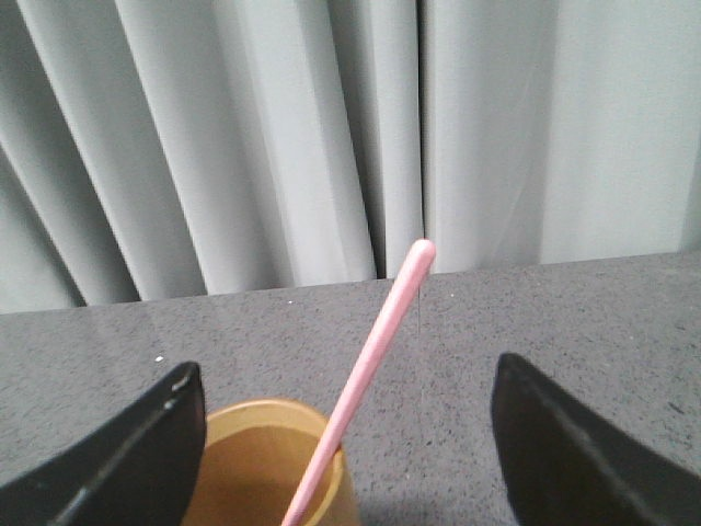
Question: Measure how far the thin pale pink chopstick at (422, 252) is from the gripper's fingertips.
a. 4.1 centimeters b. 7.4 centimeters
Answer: b

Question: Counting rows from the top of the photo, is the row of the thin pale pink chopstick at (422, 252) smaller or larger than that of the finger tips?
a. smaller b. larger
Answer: a

